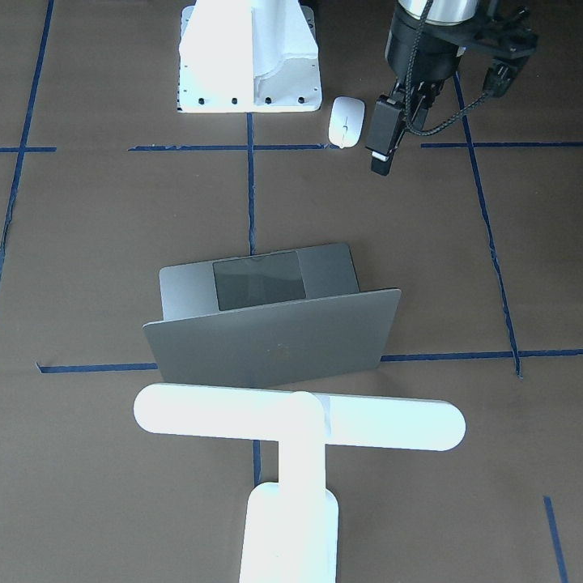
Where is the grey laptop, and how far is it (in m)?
(291, 317), 0.664 m
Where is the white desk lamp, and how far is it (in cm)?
(291, 528), 42.2 cm
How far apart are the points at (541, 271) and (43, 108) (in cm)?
91.7
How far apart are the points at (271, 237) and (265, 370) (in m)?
0.254
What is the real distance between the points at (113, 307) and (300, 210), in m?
0.343
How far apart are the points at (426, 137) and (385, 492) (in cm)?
62.7
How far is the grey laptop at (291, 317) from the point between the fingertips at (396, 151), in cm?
23.2
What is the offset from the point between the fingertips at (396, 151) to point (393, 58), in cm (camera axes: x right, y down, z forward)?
-2.3, -6.1, -11.1
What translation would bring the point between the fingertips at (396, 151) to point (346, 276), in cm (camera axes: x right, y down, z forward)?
-3.7, 14.0, 23.0
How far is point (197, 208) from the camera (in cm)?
94.2
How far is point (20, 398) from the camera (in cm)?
80.1
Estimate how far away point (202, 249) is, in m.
0.913
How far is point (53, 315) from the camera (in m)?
0.853
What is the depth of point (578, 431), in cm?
81.4
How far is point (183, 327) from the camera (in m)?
0.645
